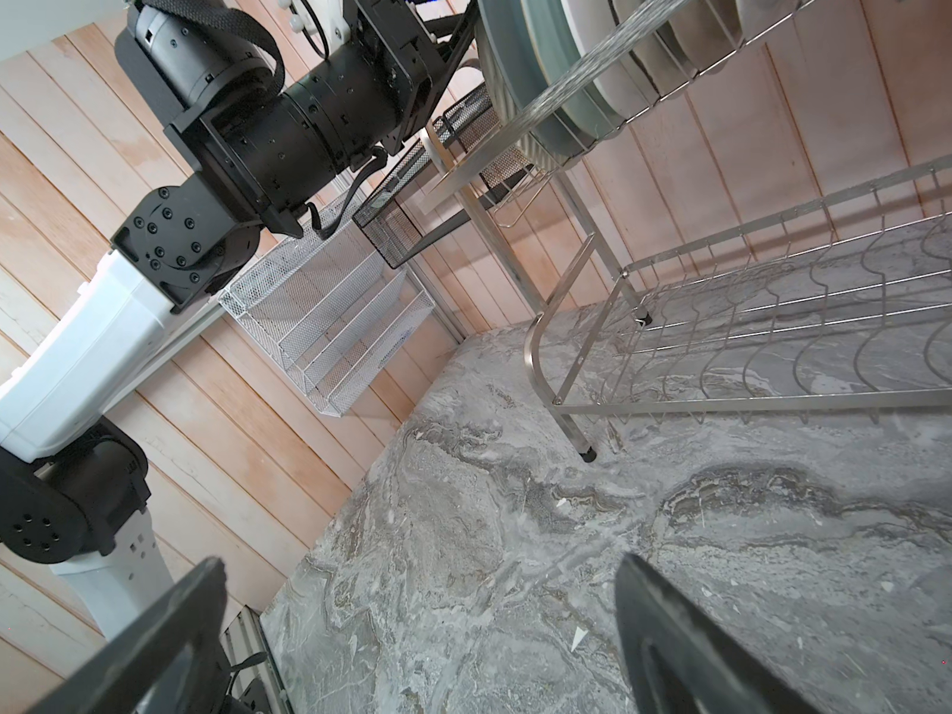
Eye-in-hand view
* **the plate near column 507, row 33 camera distance:** 0.251 metres
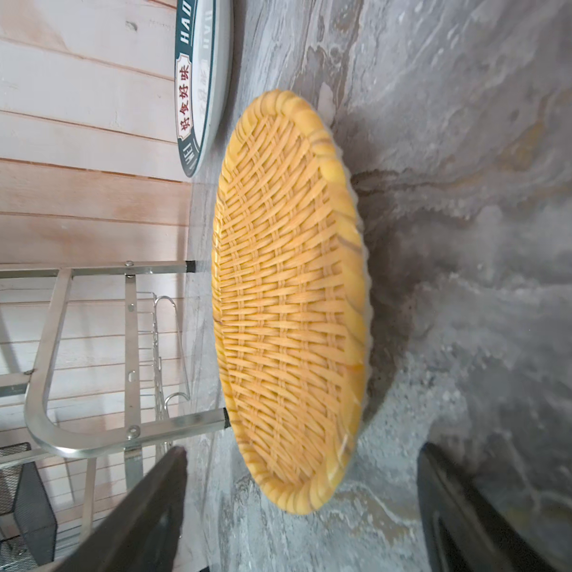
* **the yellow woven plate near column 290, row 272 camera distance:** 0.152 metres
